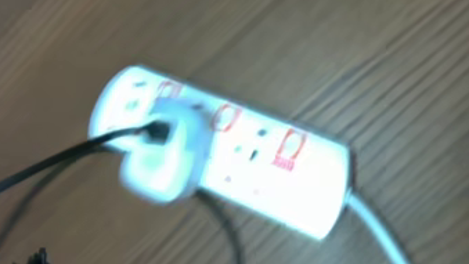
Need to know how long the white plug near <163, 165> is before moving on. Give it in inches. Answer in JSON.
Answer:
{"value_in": 2.8}
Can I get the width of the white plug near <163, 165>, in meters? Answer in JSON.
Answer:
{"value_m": 0.047}
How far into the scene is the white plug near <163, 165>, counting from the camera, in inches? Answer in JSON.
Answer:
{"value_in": 11.9}
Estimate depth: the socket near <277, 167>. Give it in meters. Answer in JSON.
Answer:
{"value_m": 0.313}
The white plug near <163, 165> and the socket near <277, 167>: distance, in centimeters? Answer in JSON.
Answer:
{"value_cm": 7.7}
